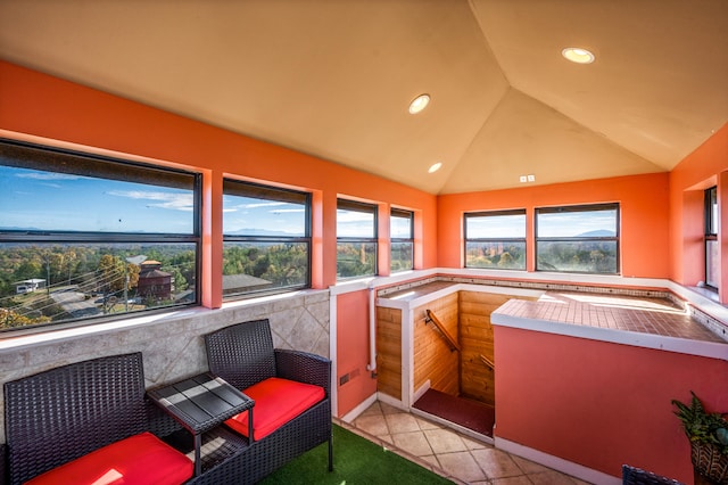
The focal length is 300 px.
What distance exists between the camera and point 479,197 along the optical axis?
5516 millimetres

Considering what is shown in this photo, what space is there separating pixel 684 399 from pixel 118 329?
4.21m

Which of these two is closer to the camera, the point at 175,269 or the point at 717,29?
the point at 717,29

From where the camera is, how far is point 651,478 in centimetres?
138

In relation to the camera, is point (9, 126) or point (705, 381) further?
point (705, 381)

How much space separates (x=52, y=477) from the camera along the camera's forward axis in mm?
1456

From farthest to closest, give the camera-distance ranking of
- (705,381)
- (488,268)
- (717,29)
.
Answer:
(488,268), (705,381), (717,29)

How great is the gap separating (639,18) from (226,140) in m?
2.83

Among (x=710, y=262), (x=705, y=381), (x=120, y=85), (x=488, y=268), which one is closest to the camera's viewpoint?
(x=120, y=85)

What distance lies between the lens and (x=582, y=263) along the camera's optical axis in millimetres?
4723

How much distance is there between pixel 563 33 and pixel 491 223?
382cm

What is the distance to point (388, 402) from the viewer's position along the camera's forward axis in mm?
4055

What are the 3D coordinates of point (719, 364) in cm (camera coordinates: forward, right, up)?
(231, 273, -94)

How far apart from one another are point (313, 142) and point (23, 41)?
1980mm

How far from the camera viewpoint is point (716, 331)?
101 inches

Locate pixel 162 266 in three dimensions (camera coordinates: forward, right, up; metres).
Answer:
(2.32, -1.56, -0.19)

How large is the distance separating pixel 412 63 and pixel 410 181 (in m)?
2.34

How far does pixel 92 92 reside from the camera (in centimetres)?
186

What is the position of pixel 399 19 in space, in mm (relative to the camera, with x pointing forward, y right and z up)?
(2234, 266, 1653)

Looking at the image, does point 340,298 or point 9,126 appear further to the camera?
point 340,298

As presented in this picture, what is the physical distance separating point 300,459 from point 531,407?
2.26 m

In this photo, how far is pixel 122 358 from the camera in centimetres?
188

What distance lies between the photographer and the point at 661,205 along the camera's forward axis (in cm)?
407
